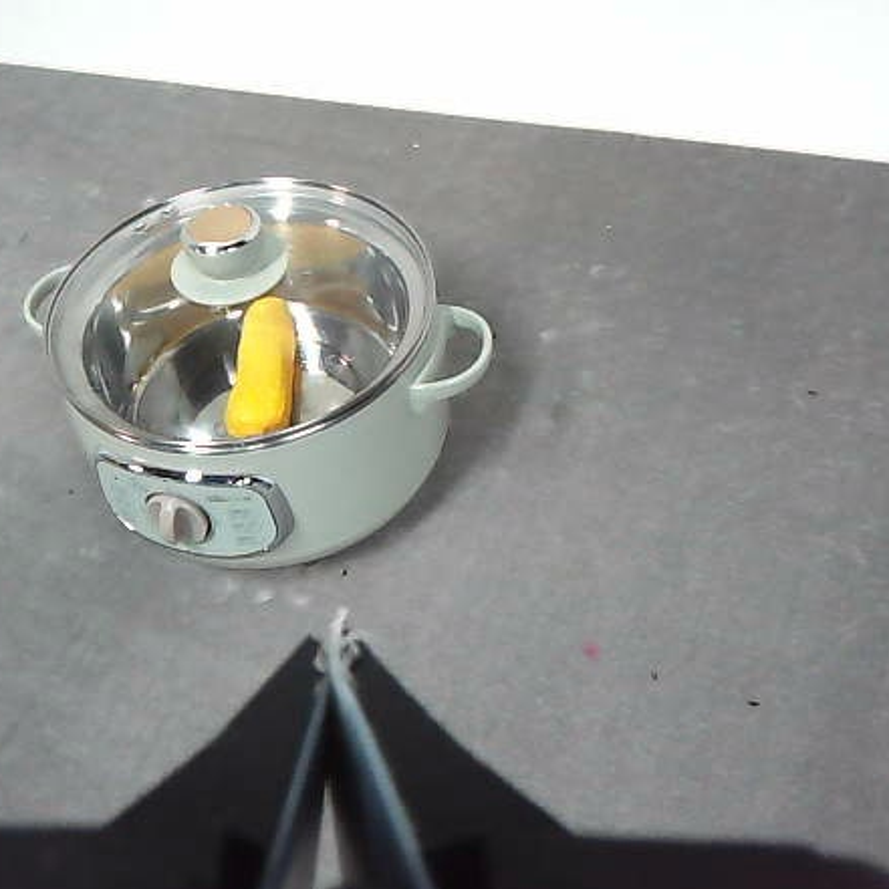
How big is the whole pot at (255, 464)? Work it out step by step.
Physical size ≈ 26.5 cm
Edges: (187, 192), (360, 538)
Apparent size = √((360 - 187)² + (538 - 192)²) = 387 px
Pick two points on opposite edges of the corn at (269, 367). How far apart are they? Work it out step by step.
Physical size ≈ 4.0 cm
Edges: (236, 364), (296, 371)
Apparent size = √((296 - 236)² + (371 - 364)²) = 60 px
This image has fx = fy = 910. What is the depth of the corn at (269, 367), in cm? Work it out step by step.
Distance = focal length × physical size / apparent size = 910 × 4.0 / 60 = 60.7 cm
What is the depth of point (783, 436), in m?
0.61
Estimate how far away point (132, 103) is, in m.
0.96
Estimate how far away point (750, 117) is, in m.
0.78
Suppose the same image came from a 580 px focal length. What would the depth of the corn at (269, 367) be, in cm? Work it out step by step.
Distance = focal length × physical size / apparent size = 580 × 4.0 / 60 = 38.7 cm
